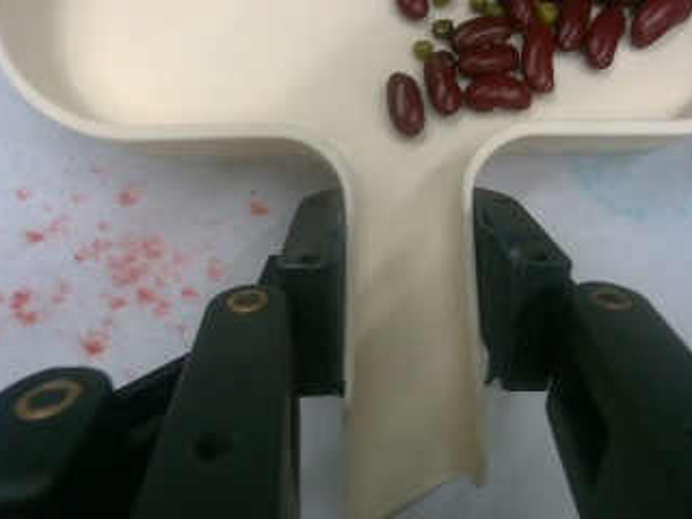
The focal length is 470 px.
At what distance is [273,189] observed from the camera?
0.114 m

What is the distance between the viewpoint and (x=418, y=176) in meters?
0.100

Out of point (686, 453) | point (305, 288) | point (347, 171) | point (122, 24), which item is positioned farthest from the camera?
point (122, 24)

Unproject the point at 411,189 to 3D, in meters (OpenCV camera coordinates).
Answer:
(0.014, -0.015, 0.100)

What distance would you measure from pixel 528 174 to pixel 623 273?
32 millimetres

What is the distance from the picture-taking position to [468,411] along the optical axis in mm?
89

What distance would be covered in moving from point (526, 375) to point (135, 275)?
0.091 metres

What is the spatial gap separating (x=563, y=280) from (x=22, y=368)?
4.75 inches

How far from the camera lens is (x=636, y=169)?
0.349 ft

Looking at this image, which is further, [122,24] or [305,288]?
[122,24]

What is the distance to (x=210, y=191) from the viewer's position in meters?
0.115

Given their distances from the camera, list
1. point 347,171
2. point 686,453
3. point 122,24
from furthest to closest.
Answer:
point 122,24 > point 347,171 > point 686,453

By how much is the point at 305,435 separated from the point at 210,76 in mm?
83

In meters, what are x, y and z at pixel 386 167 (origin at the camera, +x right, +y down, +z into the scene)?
(0.009, -0.020, 0.101)

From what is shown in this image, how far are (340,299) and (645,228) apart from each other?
0.263 feet

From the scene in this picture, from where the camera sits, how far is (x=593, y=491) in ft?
0.170

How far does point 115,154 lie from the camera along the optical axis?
0.390ft

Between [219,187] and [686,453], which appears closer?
[686,453]

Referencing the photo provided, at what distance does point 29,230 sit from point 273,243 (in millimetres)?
60

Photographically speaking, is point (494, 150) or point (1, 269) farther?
point (1, 269)

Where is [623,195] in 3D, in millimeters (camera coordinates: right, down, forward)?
(66, -15, 106)

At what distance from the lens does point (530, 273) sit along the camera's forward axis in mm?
59

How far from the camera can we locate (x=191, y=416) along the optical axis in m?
0.043
